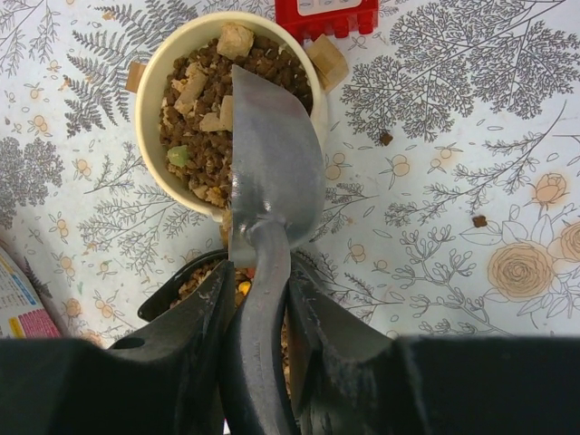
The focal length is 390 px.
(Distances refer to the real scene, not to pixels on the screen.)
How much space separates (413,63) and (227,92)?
129mm

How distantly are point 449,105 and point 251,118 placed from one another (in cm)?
17.4

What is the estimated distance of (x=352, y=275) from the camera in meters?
0.299

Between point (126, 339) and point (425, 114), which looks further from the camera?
point (425, 114)

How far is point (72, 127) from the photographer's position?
333mm

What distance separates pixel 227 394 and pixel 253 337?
15 millimetres

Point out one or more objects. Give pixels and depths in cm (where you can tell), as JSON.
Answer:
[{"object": "cream bowl", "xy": [146, 127], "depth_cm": 26.4}, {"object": "red block", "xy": [327, 14]}, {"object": "metal scoop", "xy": [273, 167], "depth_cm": 14.7}]

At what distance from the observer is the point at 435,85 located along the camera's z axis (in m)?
0.270

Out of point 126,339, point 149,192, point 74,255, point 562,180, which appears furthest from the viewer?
point 74,255

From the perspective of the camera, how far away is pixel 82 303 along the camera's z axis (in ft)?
1.165

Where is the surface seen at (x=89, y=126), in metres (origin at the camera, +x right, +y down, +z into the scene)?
(-0.175, -0.080, 0.330)

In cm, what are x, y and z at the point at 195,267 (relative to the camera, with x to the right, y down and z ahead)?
(-6.6, 3.5, 26.8)

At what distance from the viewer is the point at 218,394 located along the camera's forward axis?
9.8 centimetres

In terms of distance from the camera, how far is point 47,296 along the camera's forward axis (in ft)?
1.191

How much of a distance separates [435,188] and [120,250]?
0.263 m

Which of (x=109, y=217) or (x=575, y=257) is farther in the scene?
(x=109, y=217)

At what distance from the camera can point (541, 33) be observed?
255 mm

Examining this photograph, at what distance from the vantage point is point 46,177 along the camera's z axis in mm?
346
